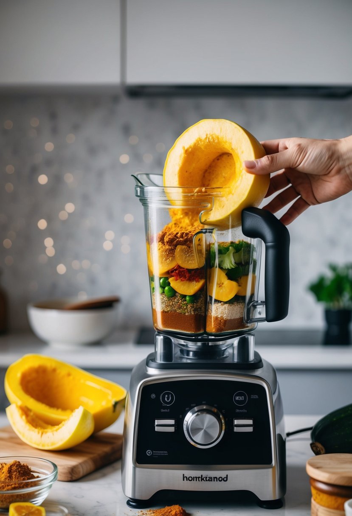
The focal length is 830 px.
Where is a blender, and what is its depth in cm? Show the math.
Position in the image: (207, 357)
Opposite edges: (204, 499), (209, 189)
Apparent size = sqrt((209 - 204)^2 + (499 - 189)^2) = 310 px
Real size ≈ 36.8 cm
Distance from the camera = focal length * real size / apparent size = 830 * 36.8 / 310 = 98.5 cm
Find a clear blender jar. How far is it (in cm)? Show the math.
Position in the image: (210, 262)
Opposite edges: (136, 176), (263, 320)
Apparent size = sqrt((263 - 136)^2 + (320 - 176)^2) = 192 px
Real size ≈ 23.0 cm
Distance from the camera = focal length * real size / apparent size = 830 * 23.0 / 192 = 99.4 cm
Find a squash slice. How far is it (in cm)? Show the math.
Position in the image: (62, 391)
Opposite edges: (5, 375), (122, 406)
Apparent size = sqrt((122 - 5)^2 + (406 - 375)^2) = 121 px
Real size ≈ 17.3 cm
Distance from the camera = focal length * real size / apparent size = 830 * 17.3 / 121 = 118.7 cm
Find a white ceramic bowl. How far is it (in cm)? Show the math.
Position in the image: (70, 323)
Opposite edges: (29, 320), (114, 326)
Apparent size = sqrt((114 - 29)^2 + (326 - 320)^2) = 85 px
Real size ≈ 19.2 cm
Distance from the camera = focal length * real size / apparent size = 830 * 19.2 / 85 = 187.5 cm
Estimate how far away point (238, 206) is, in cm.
98.7
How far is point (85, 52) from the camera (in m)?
1.83
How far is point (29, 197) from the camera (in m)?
2.17
